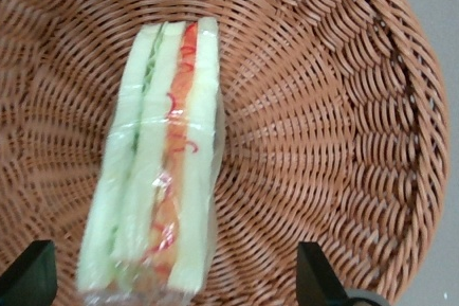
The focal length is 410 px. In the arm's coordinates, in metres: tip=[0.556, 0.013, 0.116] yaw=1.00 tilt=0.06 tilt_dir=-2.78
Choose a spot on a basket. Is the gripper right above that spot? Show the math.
Basket: at (5, 47)
Where the gripper would land: (179, 247)
Offset right in the image ≈ -0.113 m
Offset up in the image ≈ 0.083 m
Image right, in the arm's axes = (cos(yaw), sin(yaw)) = (cos(1.00), sin(1.00)) = (0.540, 0.841)
Image up, in the arm's axes = (-sin(yaw), cos(yaw)) = (-0.841, 0.540)
Move = offset right * image right + offset up * image up = -0.113 * (0.540, 0.841) + 0.083 * (-0.841, 0.540) = (-0.131, -0.050) m
Target = tip + move = (0.556, 0.013) + (-0.131, -0.050) = (0.425, -0.037) m
Distance to move = sqrt((-0.131)^2 + (-0.050)^2) = 0.140 m
Lined up (within 0.02 m)? 0.140 >= 0.02, so no
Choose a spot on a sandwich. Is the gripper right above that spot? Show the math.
Sandwich: at (154, 162)
Where the gripper would land: (179, 247)
Offset right in the image ≈ -0.012 m
Offset up in the image ≈ 0.030 m
Image right, in the arm's axes = (cos(yaw), sin(yaw)) = (cos(1.00), sin(1.00)) = (0.540, 0.841)
Image up, in the arm's axes = (-sin(yaw), cos(yaw)) = (-0.841, 0.540)
Move = offset right * image right + offset up * image up = -0.012 * (0.540, 0.841) + 0.030 * (-0.841, 0.540) = (-0.032, 0.006) m
Target = tip + move = (0.556, 0.013) + (-0.032, 0.006) = (0.524, 0.019) m
Distance to move = sqrt((-0.032)^2 + 0.006^2) = 0.033 m
Lined up (within 0.02 m)? 0.033 >= 0.02, so no
